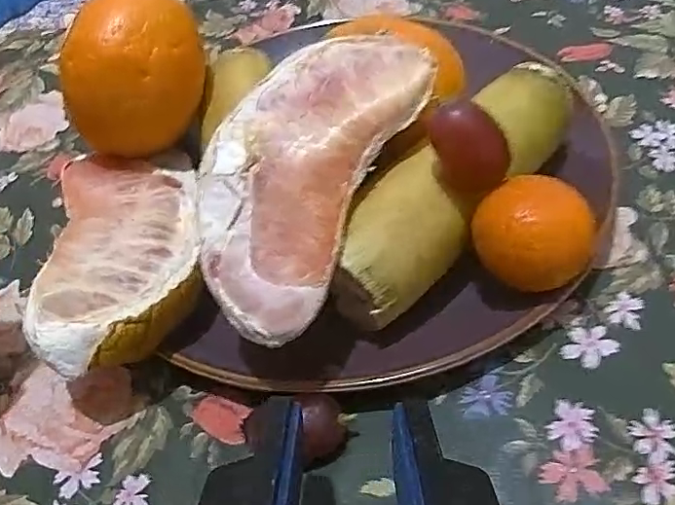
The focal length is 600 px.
Input: To grasp the dark red fruit at (468,138), what opening width is needed? I need it in cm.
Output: 1.9 cm
Input: what's the real distance the dark red fruit at (468,138) to the brown plate at (468,314)
I need it in cm.
Output: 4.8 cm
